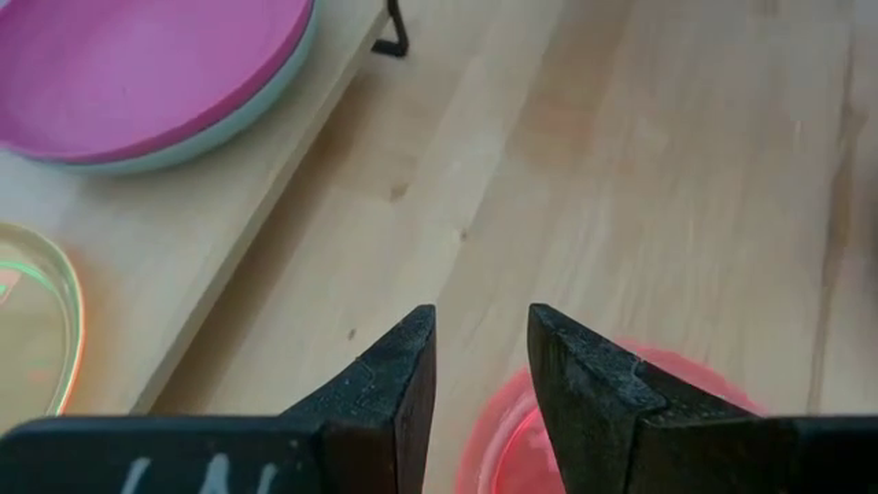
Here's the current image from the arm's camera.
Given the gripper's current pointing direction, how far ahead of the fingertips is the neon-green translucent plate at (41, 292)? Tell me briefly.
Approximately 9.7 centimetres.
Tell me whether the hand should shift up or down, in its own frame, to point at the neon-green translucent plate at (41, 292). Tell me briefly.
It's down in the gripper's frame.
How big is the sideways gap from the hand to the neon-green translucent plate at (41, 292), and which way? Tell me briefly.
I'd say 20.6 centimetres left.
